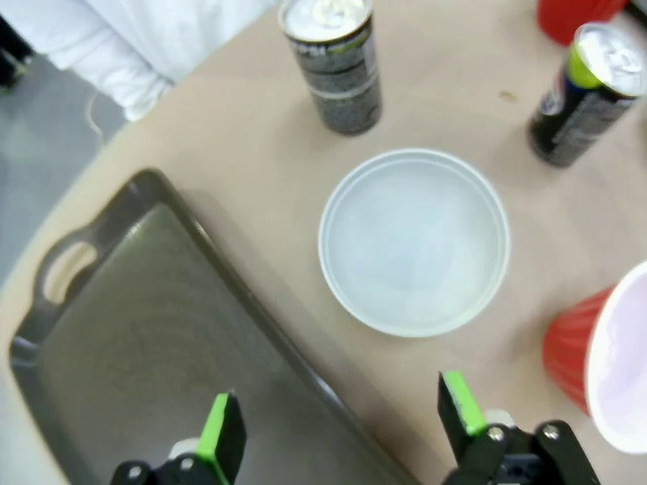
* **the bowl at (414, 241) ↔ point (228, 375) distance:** 166 millimeters
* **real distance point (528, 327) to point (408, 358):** 88 millimeters
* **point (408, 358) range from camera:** 238 millimeters
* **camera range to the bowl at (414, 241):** 246 millimeters
